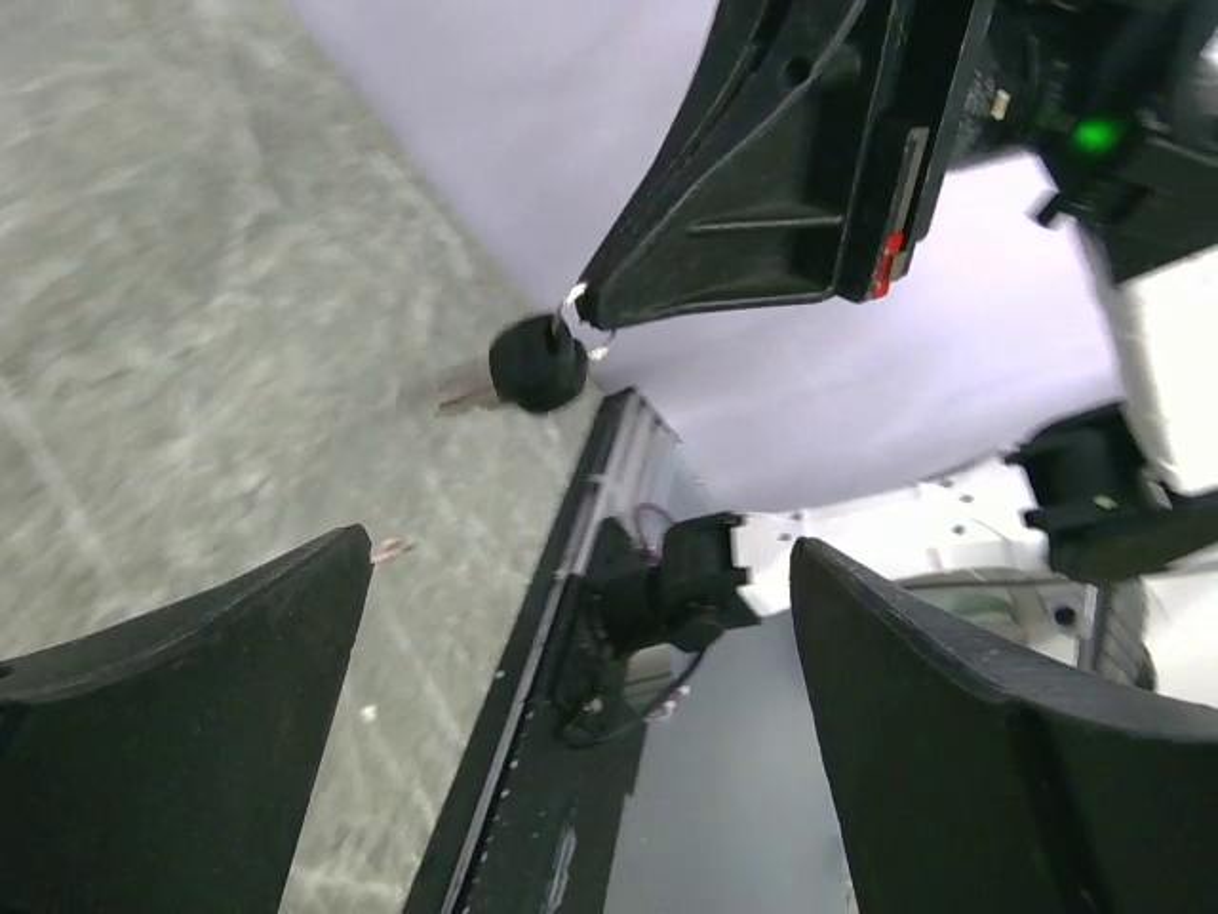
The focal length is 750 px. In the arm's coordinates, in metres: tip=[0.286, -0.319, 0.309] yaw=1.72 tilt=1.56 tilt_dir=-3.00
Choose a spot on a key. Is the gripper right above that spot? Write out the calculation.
Key: at (537, 366)
Going straight down, the gripper lands at: (42, 795)
Offset right in the picture ≈ -0.002 m
Offset up in the picture ≈ 0.062 m
Picture right, in the arm's axes = (cos(yaw), sin(yaw)) = (cos(1.72), sin(1.72)) = (-0.149, 0.989)
Picture up, in the arm's axes = (-sin(yaw), cos(yaw)) = (-0.989, -0.149)
Move = offset right · picture right + offset up · picture up = -0.002 · (-0.149, 0.989) + 0.062 · (-0.989, -0.149) = (-0.061, -0.011) m
Target = tip + move = (0.286, -0.319) + (-0.061, -0.011) = (0.225, -0.330) m
Distance to move = √((-0.061)² + (-0.011)²) = 0.062 m
Lined up (within 0.02 m)? 0.062 ≥ 0.02, so no
